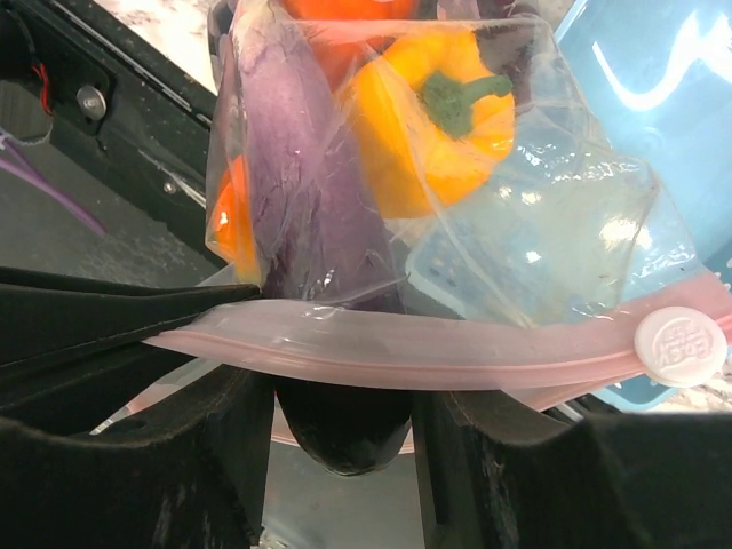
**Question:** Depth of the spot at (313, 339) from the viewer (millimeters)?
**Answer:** 109

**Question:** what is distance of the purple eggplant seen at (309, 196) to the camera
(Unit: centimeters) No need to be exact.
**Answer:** 13

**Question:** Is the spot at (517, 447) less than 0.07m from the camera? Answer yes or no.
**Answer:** Yes

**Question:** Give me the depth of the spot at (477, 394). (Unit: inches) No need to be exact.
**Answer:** 3

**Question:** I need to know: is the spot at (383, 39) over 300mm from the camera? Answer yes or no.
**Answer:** No

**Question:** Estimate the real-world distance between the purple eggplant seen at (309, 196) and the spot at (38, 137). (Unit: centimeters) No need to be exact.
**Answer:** 48

